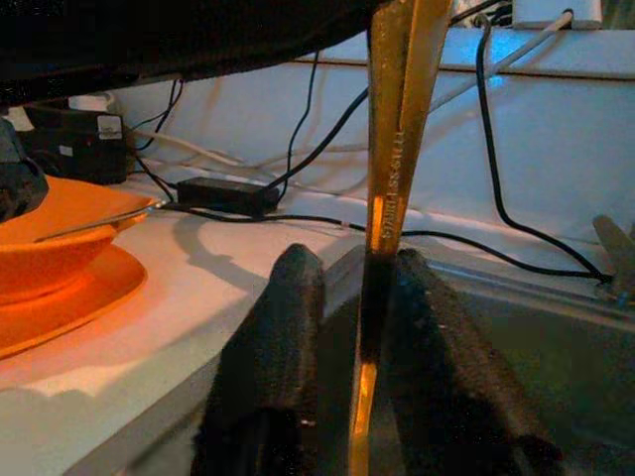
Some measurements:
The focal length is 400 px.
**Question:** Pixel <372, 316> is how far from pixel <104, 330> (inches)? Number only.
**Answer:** 8.4

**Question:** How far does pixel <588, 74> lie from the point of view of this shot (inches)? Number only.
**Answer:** 13.6

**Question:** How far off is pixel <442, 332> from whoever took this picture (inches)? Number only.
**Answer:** 2.7

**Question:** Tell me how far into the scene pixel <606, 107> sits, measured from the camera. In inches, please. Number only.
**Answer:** 13.7

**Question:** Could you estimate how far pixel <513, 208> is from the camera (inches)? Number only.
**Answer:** 16.0

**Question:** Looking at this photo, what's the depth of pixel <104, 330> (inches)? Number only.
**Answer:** 9.8

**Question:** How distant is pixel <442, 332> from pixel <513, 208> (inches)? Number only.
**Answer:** 15.2

